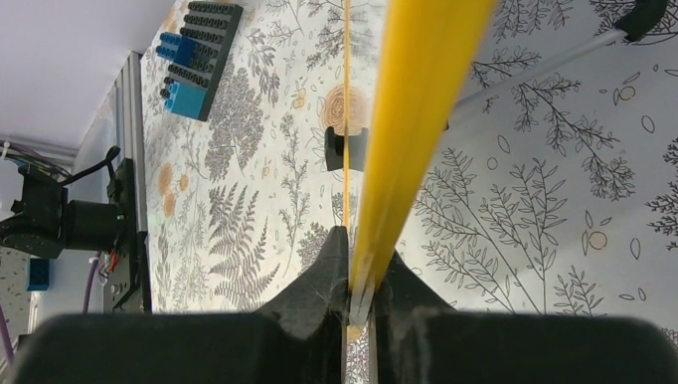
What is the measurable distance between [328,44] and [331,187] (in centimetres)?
11.5

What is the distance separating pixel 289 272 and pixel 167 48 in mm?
335

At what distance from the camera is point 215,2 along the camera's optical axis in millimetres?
474

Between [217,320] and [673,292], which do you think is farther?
[673,292]

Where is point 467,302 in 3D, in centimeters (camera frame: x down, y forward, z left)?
(5.6, 21.6, -6.5)

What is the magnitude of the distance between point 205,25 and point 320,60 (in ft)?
0.694

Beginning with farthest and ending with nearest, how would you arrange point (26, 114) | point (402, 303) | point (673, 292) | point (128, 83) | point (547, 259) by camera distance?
point (26, 114), point (128, 83), point (547, 259), point (673, 292), point (402, 303)

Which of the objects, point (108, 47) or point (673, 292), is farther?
point (108, 47)

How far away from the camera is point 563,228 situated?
0.187m

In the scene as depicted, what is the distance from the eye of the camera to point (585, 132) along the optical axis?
185mm

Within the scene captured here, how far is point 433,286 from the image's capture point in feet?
0.760

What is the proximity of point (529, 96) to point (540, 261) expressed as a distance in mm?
81

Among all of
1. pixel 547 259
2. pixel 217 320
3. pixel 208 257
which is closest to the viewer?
pixel 217 320

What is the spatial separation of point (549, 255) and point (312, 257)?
16.4 centimetres

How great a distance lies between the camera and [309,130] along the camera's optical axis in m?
0.332

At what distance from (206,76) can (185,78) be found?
0.050m

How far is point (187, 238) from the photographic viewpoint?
1.494 feet

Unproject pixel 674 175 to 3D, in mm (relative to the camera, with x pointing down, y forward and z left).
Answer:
(-6, 159, -131)

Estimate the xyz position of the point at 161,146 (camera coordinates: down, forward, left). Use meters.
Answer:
(-0.057, 0.549, 0.222)

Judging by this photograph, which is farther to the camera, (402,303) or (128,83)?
(128,83)

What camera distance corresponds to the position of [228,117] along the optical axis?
1.423ft

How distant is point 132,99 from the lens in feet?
2.176

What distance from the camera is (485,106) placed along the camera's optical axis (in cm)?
22.4
